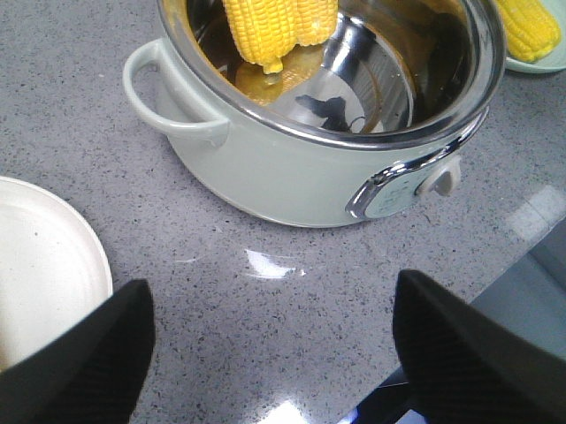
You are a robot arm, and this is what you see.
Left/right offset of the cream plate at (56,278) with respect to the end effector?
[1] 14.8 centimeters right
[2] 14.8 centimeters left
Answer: 2
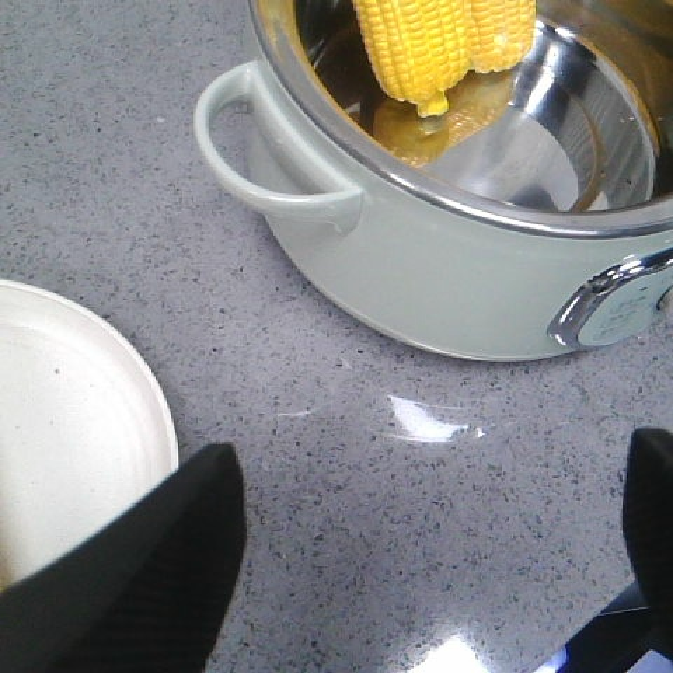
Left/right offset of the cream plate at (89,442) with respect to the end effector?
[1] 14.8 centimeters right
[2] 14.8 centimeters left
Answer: 2
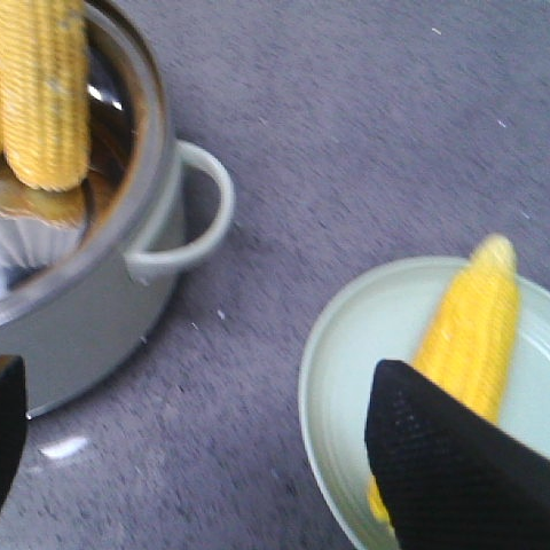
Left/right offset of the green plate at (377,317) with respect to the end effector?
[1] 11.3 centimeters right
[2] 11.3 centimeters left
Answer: 1
